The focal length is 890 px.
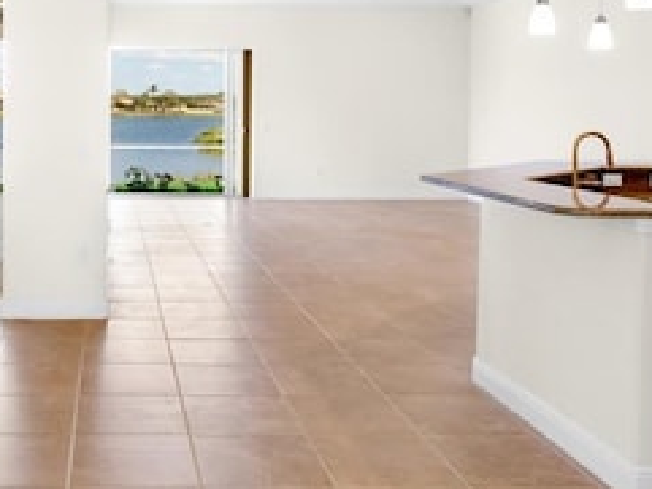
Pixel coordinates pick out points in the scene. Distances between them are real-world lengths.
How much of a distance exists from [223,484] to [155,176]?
35.7 ft

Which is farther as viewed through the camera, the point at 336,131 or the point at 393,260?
the point at 336,131

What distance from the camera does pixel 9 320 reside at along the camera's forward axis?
516 cm

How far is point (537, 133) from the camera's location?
11.9m

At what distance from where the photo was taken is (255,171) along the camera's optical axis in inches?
513

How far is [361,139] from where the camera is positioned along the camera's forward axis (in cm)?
1339

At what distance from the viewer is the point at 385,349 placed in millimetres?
5076

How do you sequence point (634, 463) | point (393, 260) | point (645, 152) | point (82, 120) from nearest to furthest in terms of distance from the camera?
point (634, 463)
point (82, 120)
point (393, 260)
point (645, 152)

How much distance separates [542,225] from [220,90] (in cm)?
995

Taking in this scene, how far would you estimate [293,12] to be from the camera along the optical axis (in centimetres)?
1287

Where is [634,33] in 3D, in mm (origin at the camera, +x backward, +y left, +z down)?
(-10227, -3178, -2284)

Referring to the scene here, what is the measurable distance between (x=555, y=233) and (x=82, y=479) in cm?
204

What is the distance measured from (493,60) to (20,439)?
10671mm

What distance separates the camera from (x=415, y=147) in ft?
44.8

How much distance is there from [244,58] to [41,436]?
33.3 feet

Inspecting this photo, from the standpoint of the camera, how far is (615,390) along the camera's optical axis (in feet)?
11.2

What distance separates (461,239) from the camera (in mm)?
9469

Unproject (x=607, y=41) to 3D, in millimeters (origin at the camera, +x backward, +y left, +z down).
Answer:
(-6242, -1778, -1346)

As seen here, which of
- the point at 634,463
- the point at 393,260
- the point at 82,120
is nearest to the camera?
the point at 634,463

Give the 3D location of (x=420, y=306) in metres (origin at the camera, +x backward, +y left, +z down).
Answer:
(-6.23, -0.57, 0.38)

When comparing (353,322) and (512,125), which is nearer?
(353,322)

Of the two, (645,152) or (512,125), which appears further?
(512,125)

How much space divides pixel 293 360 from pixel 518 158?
8.38 m
